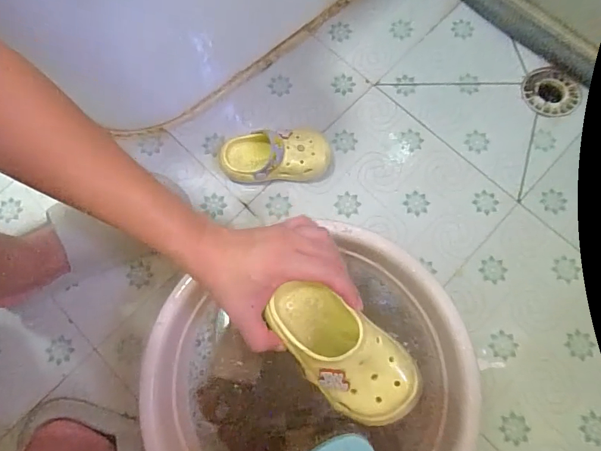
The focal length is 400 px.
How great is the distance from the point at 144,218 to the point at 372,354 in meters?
0.227

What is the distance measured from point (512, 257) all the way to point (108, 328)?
603mm

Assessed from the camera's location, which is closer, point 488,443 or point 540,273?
point 488,443

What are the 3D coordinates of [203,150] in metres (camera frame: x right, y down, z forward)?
(-0.158, -0.122, 0.648)

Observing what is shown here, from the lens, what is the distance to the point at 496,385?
550 millimetres

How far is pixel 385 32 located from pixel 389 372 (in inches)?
23.10

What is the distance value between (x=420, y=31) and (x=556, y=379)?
1.934 feet

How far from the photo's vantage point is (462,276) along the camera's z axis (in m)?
0.592

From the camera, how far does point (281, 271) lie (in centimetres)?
34.3

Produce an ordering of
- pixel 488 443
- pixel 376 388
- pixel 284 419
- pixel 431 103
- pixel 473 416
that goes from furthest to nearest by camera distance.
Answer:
pixel 431 103, pixel 488 443, pixel 284 419, pixel 473 416, pixel 376 388

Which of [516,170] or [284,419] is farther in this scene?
[516,170]

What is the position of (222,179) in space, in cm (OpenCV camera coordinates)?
(-12.5, -7.2, 63.6)

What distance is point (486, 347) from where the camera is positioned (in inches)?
22.20

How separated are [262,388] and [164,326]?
0.141 m

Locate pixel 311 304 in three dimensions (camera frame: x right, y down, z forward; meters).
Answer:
(0.011, 0.076, 0.384)

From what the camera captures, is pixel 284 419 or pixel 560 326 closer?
pixel 284 419

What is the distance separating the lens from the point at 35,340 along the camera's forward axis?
0.572 metres

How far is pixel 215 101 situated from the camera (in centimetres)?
66.3

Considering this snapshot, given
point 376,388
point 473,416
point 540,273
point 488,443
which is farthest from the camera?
point 540,273

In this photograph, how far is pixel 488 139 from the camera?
25.32 inches

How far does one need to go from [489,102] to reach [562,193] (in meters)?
0.186

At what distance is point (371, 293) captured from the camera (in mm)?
502

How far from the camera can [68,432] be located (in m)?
0.481
